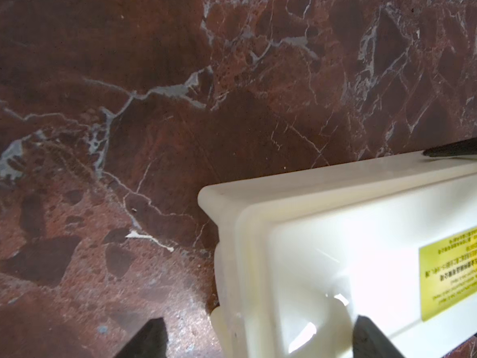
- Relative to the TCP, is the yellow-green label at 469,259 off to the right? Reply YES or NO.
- YES
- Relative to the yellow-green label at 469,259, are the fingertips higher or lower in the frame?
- lower
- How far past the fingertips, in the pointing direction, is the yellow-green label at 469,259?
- approximately 1.3 in
